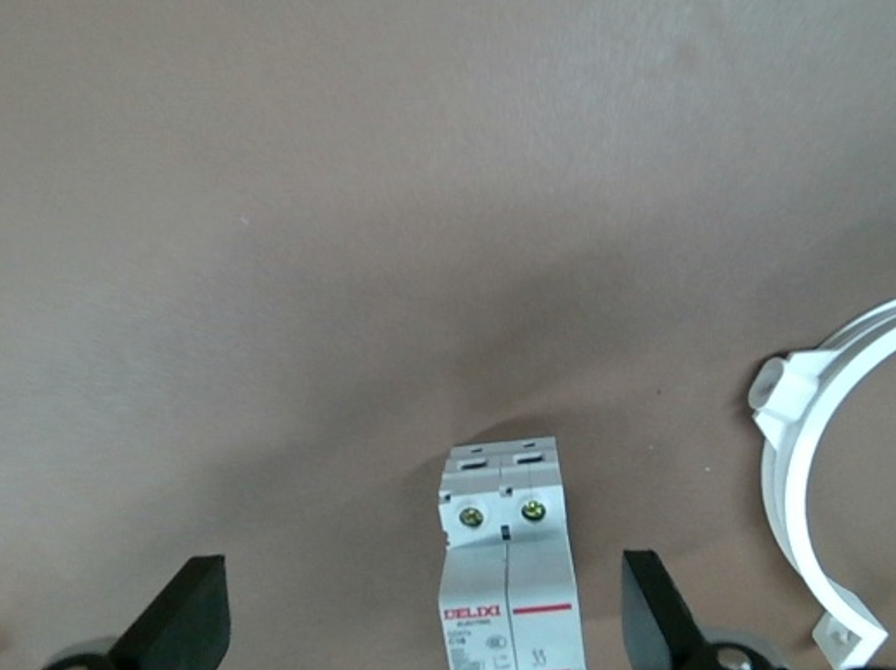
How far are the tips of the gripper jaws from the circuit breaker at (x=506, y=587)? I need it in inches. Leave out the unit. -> 1.0
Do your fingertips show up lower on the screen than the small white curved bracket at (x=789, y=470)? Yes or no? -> yes
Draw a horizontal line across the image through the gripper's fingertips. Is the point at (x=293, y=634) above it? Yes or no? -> no
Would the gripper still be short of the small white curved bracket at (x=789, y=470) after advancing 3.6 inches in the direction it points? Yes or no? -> no
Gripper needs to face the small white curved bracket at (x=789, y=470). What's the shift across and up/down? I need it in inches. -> 4.3 to the right and 0.4 up
